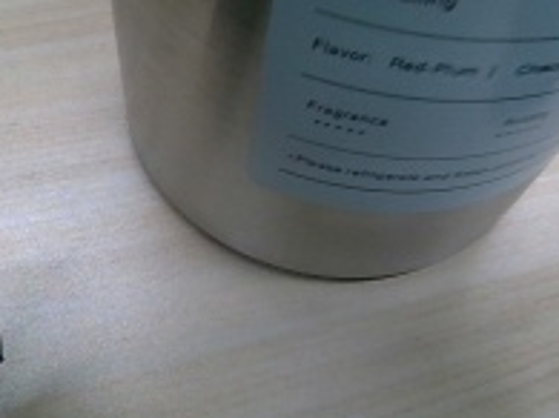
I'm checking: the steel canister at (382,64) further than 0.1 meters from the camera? No
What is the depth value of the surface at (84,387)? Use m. 0.101 meters
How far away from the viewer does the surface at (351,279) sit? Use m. 0.117 meters
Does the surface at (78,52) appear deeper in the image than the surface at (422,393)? Yes
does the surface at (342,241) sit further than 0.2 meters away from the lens No
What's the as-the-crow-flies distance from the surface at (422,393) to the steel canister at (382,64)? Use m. 0.062 meters
